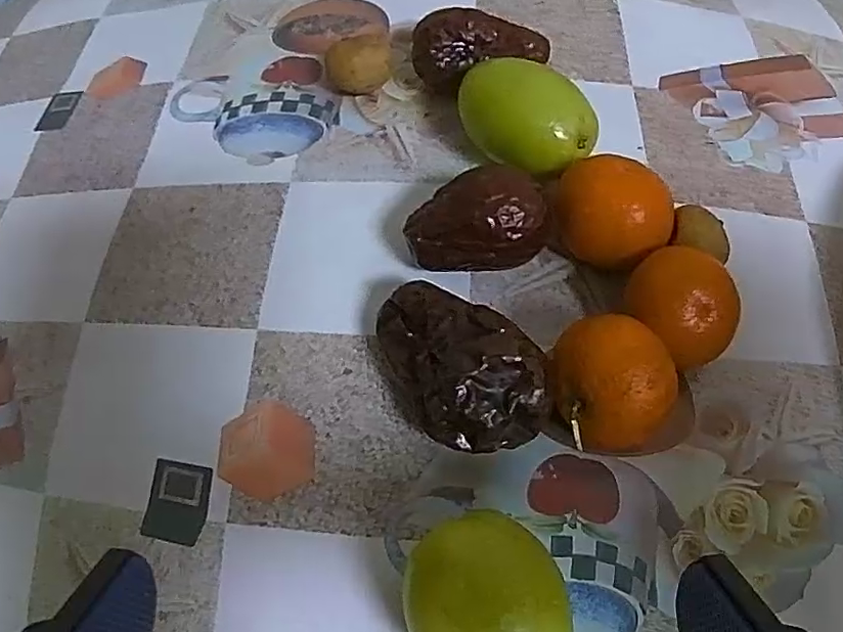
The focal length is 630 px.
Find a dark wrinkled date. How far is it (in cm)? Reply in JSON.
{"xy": [464, 372], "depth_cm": 15.3}
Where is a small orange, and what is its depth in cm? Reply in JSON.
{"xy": [681, 289], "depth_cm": 16.2}
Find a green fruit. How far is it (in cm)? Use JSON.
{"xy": [488, 607], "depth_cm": 13.2}
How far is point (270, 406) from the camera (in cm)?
18.5
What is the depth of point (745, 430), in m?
0.17
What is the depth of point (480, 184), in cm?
17.9
